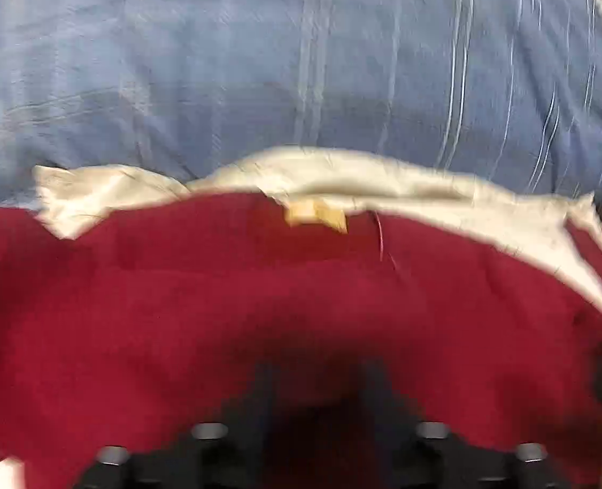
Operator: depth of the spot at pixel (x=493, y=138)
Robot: 14.2 in
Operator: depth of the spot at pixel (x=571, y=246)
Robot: 12.1 in
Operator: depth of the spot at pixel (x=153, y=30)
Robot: 9.2 in
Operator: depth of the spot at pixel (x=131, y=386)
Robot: 5.0 in
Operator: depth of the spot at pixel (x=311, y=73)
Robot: 11.4 in
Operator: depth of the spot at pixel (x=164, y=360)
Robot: 5.5 in
